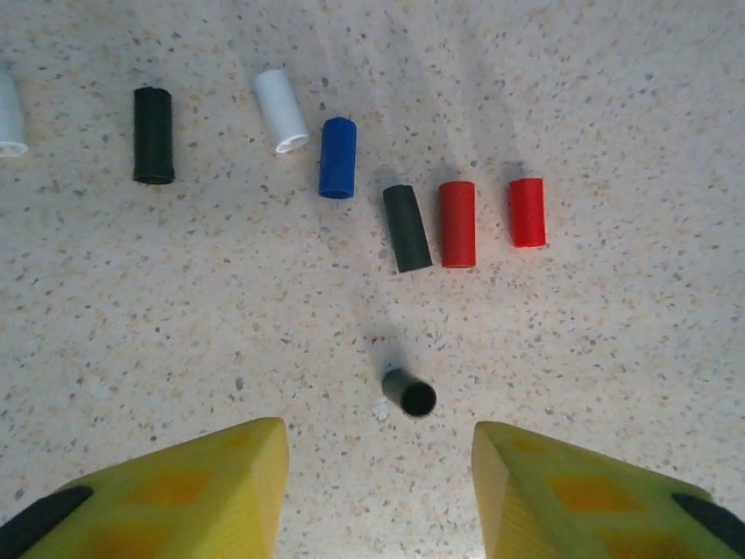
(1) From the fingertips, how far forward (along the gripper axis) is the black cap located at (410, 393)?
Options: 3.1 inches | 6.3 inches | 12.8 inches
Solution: 3.1 inches
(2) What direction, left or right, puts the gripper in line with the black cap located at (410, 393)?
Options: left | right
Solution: right
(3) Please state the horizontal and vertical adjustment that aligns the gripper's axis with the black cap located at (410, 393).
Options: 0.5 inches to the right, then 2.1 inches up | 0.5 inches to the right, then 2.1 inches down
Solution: 0.5 inches to the right, then 2.1 inches down
